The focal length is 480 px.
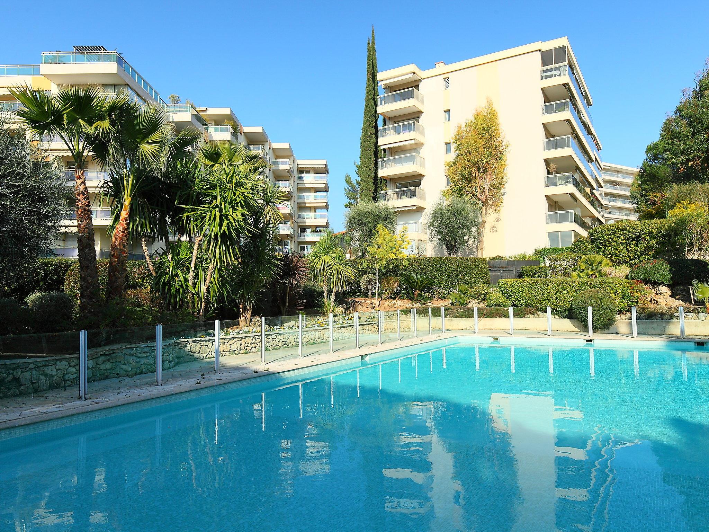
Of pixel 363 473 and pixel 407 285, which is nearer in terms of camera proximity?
pixel 363 473

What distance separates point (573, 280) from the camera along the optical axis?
19.5 meters

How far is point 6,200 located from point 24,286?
885 cm

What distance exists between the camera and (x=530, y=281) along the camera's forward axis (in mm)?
20547

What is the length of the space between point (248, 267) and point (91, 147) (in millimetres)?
5066

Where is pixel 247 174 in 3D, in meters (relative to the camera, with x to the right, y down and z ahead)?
(-3.11, -2.67, 13.84)

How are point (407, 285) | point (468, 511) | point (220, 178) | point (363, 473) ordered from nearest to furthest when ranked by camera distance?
point (468, 511) → point (363, 473) → point (220, 178) → point (407, 285)

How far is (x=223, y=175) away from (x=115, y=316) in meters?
4.96

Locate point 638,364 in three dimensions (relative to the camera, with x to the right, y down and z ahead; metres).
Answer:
(7.63, 2.65, 12.77)

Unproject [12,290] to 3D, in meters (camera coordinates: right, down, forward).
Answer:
(-12.48, 0.90, 17.36)

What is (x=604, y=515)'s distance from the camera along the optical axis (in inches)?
167

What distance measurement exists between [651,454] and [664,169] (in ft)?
140

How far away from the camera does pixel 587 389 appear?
9812 mm

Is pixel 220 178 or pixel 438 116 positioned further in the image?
pixel 438 116

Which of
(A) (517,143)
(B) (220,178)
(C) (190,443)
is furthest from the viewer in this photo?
(A) (517,143)

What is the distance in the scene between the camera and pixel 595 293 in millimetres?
17531

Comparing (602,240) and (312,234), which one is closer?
(602,240)

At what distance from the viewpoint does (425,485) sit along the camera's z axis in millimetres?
4961

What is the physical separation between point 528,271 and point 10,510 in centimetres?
2390

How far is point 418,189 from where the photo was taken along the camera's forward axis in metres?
34.1

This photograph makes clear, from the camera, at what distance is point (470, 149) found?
30750mm

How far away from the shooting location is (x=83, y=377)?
7.90m

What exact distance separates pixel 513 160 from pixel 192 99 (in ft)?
90.0
